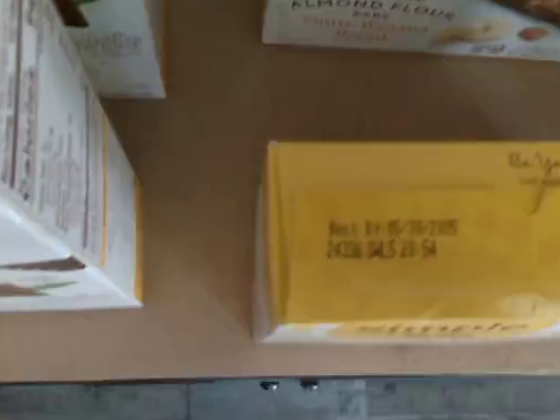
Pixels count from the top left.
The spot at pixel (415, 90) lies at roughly 31.3 cm from the camera.
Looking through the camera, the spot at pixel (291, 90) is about 30.8 cm away.
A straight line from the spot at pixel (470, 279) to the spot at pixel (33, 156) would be 10.1 cm long.
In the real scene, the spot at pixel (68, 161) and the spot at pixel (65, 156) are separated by 0.4 cm, point to point.
